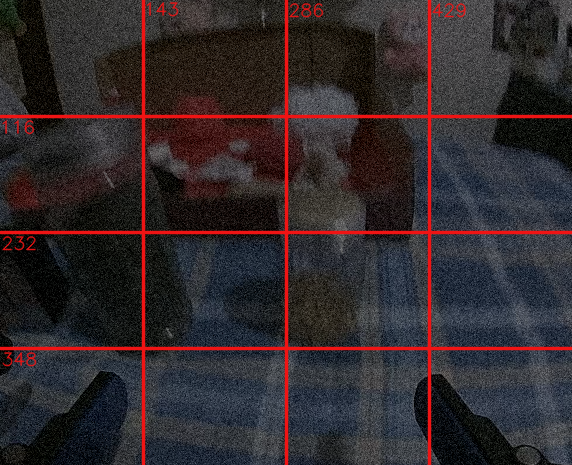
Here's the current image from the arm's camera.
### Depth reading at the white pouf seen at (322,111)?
14.4 in

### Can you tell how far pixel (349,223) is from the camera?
6.0 in

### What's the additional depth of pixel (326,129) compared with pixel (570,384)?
8.6 in

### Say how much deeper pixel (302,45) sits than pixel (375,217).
6.6 in

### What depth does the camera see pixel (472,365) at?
6.6 in

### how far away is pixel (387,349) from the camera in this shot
7.2 in

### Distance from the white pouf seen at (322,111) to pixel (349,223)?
9.7 in

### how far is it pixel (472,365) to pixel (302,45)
15.8 in

